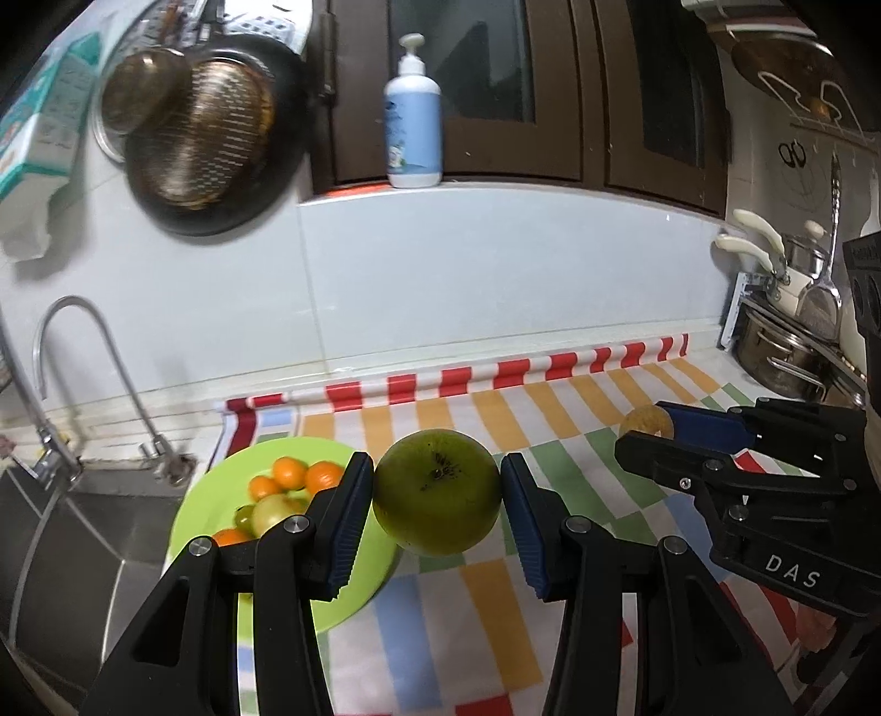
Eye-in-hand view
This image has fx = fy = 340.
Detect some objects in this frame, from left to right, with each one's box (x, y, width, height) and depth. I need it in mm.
1. metal faucet: [32, 295, 164, 190], 314 mm
2. green plate: [169, 437, 228, 205], 256 mm
3. orange fruit: [213, 528, 40, 19], 207 mm
4. striped tablecloth: [214, 339, 582, 377], 184 mm
5. orange fruit: [248, 475, 36, 27], 264 mm
6. orange fruit: [271, 457, 37, 34], 282 mm
7. orange fruit: [305, 461, 39, 35], 268 mm
8. white blue pump bottle: [384, 34, 59, 154], 275 mm

